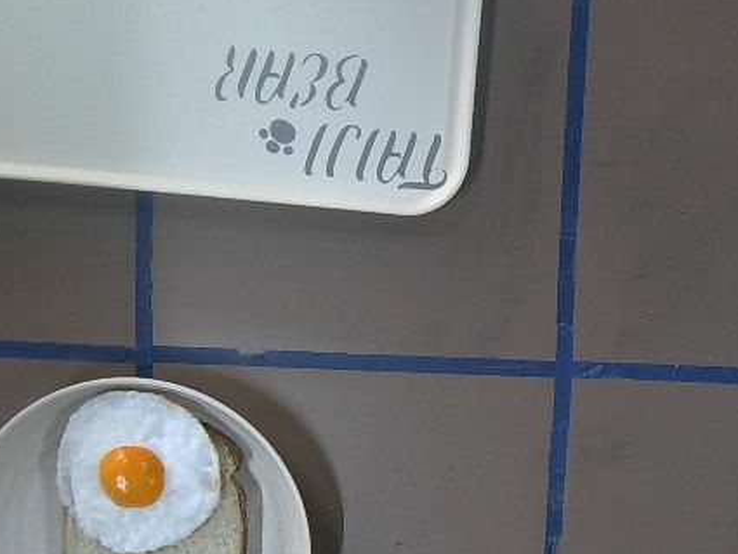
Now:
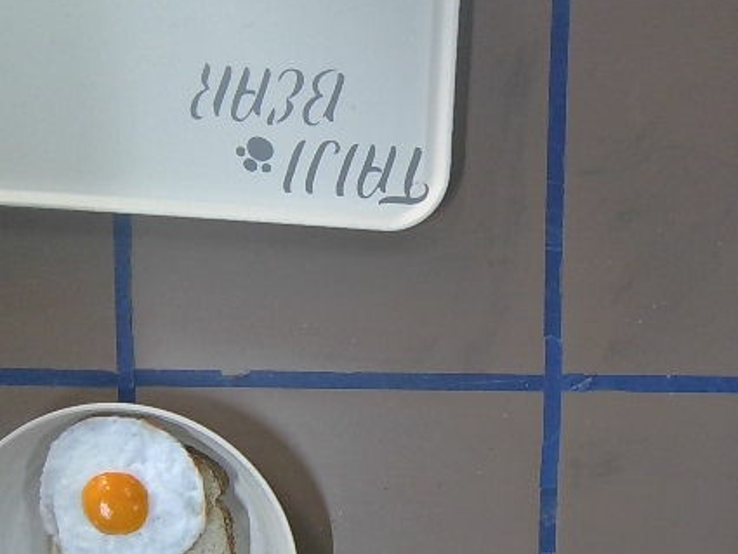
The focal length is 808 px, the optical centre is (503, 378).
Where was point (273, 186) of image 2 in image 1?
[294, 169]
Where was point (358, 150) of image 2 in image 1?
[379, 135]
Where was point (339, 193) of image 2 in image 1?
[359, 177]
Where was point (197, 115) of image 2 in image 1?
[221, 96]
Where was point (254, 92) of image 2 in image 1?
[278, 76]
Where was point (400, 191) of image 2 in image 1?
[419, 177]
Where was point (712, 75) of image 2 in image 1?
[728, 72]
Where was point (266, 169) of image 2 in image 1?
[288, 151]
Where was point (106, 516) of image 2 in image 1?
[123, 489]
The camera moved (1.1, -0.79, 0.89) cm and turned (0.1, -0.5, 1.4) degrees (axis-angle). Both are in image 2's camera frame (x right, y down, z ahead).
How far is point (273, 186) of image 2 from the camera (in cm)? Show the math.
Match in image 1: (294, 169)
Lens distortion: small
With the camera's turn undone = (294, 169) rotated by (-0.1, 0.5, -1.4) degrees = (297, 176)
Parallax in x = 297 - 273 = 24 px
Pixels from centre = 297 - 503 = -206 px
Depth = (focal length × move right - pixels from centre × move ahead) / parallax = (808 × 1.1 - (-206) × 0.89) / 24 = (888.8 - (-183.34)) / 24 = 1072.14 / 24 = 44.7 cm
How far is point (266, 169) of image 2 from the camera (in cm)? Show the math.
Match in image 1: (288, 151)
Lens distortion: small
With the camera's turn undone = (288, 151) rotated by (-0.1, 0.5, -1.4) degrees = (290, 158)
Parallax in x = 290 - 266 = 24 px
Pixels from centre = 290 - 503 = -213 px
Depth = (focal length × move right - pixels from centre × move ahead) / parallax = (808 × 1.1 - (-213) × 0.89) / 24 = (888.8 - (-189.57)) / 24 = 1078.37 / 24 = 44.9 cm
